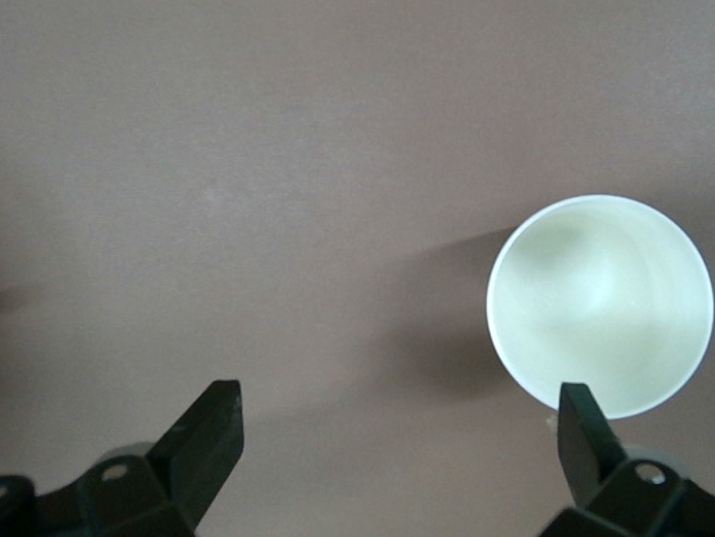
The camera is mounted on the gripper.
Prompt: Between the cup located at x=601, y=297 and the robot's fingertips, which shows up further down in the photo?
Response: the robot's fingertips

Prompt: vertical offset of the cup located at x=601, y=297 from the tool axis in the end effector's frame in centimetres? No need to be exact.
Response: up: 1 centimetre

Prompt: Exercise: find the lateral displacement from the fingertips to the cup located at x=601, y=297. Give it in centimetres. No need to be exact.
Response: right: 9 centimetres

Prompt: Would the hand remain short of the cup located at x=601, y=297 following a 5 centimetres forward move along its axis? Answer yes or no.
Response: yes

